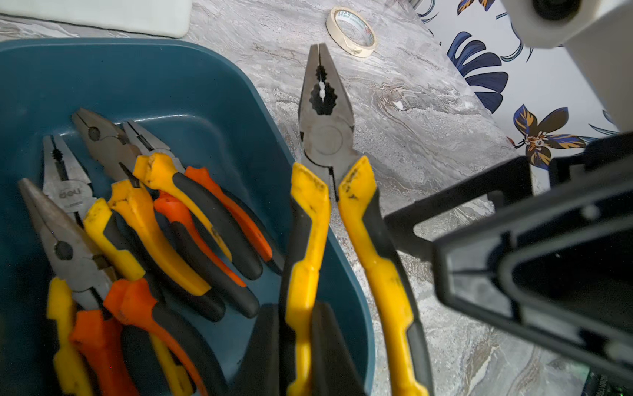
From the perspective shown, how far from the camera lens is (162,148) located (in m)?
0.178

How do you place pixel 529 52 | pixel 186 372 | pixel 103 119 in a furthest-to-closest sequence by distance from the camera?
pixel 529 52 > pixel 103 119 > pixel 186 372

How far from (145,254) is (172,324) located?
4.8 centimetres

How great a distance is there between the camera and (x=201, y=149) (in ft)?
0.675

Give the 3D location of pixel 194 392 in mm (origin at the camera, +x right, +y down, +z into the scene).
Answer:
(-68, 100, 139)

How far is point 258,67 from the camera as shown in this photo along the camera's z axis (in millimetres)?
284

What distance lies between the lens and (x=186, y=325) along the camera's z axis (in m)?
0.132

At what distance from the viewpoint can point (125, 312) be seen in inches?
4.72

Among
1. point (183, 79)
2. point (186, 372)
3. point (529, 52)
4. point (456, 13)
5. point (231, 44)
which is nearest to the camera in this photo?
point (186, 372)

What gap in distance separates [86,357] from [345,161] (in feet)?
0.503

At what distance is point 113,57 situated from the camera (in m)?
0.147

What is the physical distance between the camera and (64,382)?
11.4cm

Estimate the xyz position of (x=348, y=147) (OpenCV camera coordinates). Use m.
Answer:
(0.014, -0.021, 0.108)

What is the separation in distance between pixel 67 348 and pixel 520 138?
76.6 cm

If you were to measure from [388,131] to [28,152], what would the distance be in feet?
1.185

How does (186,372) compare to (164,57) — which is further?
(164,57)

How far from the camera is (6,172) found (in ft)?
0.428

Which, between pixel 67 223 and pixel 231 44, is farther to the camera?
pixel 231 44

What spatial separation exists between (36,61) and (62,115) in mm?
40

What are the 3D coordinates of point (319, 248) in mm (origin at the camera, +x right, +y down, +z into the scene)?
(1, 18, 99)

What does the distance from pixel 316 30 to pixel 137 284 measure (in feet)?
1.283

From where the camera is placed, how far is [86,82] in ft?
0.487

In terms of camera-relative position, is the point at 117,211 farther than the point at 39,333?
Yes
